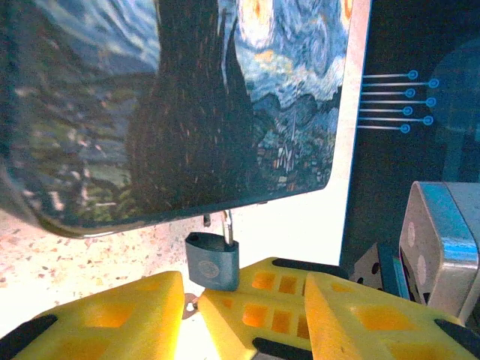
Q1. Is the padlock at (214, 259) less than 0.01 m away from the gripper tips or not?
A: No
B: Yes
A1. A

